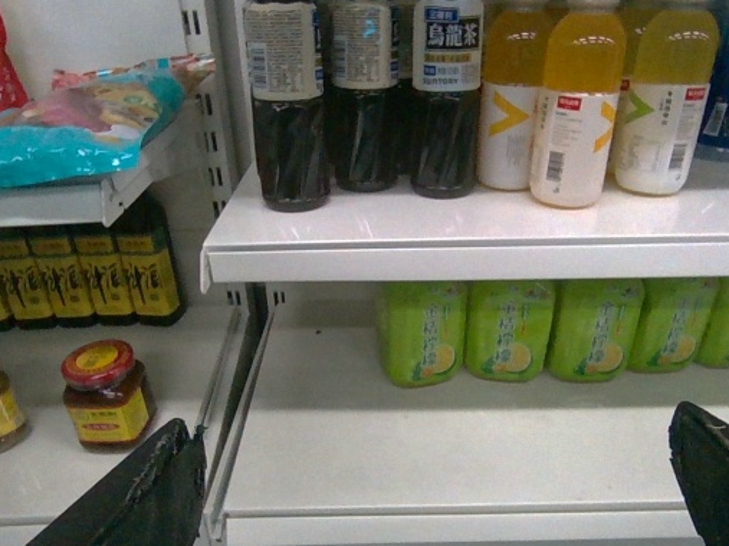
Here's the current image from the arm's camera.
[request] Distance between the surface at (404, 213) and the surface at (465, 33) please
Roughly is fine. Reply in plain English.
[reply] Best guess: 16 centimeters.
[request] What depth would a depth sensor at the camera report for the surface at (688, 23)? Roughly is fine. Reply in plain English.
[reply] Looks like 50 centimeters.
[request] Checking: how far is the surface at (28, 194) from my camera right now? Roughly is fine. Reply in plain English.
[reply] Close to 45 centimeters.
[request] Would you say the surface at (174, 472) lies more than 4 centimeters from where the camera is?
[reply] Yes.
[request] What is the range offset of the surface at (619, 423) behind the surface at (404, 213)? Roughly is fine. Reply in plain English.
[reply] Around 11 centimeters, I think.
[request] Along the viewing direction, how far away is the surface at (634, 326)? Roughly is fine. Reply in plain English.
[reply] About 69 centimeters from the camera.
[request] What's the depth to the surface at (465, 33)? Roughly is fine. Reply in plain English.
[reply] Close to 50 centimeters.
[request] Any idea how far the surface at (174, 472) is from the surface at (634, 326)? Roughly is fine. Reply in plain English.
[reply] Looks like 70 centimeters.
